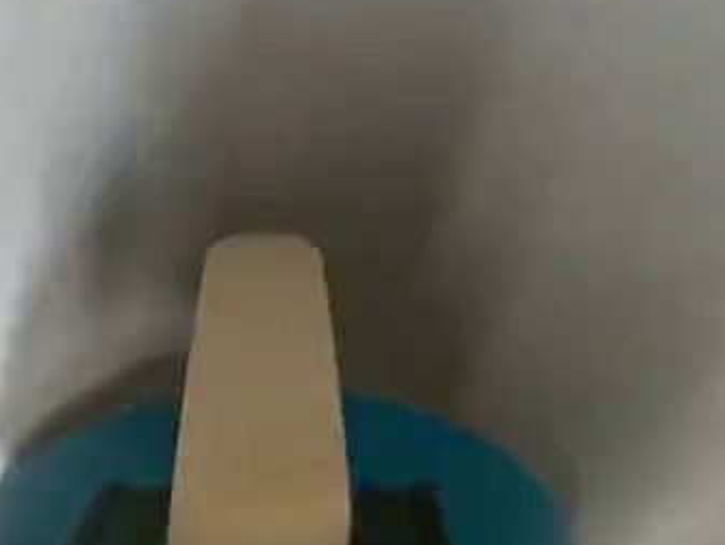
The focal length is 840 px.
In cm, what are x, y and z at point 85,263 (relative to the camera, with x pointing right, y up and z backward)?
(-8.3, 0.3, -24.7)

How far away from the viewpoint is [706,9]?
22.5 centimetres

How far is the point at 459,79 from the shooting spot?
0.750ft

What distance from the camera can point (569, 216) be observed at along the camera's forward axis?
255mm

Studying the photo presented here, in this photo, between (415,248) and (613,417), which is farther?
(613,417)

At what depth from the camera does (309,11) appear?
215 mm

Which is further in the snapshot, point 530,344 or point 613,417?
point 613,417

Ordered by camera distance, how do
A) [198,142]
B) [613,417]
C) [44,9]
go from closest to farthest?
[44,9] < [198,142] < [613,417]

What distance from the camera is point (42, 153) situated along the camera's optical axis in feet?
0.745

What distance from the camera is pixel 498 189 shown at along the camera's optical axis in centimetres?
24.8

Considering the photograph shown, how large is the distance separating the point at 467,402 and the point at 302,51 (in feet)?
0.443

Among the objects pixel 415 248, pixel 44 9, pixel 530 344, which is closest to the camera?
pixel 44 9

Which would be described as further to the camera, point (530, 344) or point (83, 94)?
point (530, 344)

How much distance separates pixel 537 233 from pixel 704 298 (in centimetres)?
6.4

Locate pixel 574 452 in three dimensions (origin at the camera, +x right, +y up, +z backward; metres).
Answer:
(0.076, -0.065, -0.308)

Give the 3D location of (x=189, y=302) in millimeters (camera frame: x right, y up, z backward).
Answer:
(-54, -9, -258)

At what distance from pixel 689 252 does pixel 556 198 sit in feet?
0.162

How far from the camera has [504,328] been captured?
0.276m

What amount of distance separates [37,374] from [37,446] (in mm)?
31

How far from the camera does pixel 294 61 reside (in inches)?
8.70

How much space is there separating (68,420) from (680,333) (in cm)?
20.6

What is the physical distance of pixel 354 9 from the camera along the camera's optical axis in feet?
0.708

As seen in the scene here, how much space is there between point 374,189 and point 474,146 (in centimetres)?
3.1
